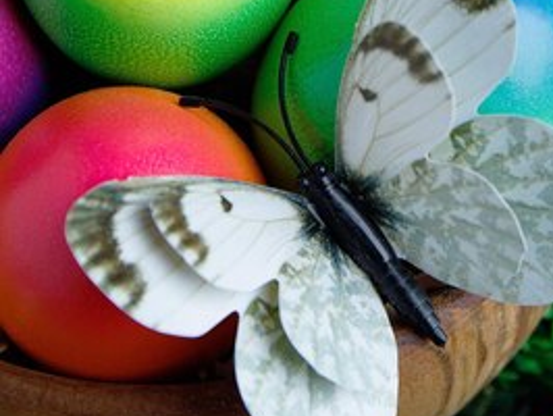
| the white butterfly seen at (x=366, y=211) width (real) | 2.5 inches |
